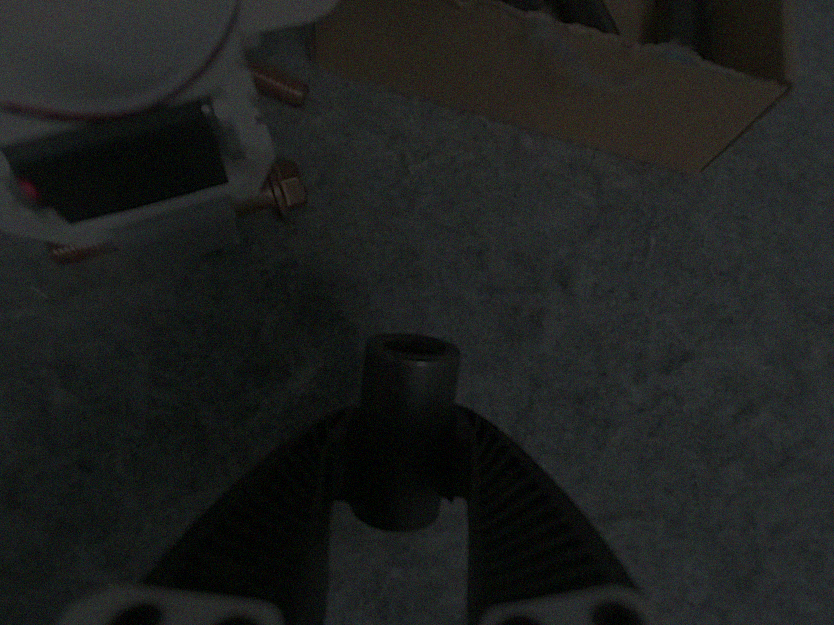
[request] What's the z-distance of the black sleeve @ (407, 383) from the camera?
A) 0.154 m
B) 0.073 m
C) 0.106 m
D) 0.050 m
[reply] C
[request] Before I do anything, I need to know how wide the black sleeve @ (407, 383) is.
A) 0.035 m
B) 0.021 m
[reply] B
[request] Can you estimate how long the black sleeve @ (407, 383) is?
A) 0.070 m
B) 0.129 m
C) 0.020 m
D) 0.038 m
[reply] D
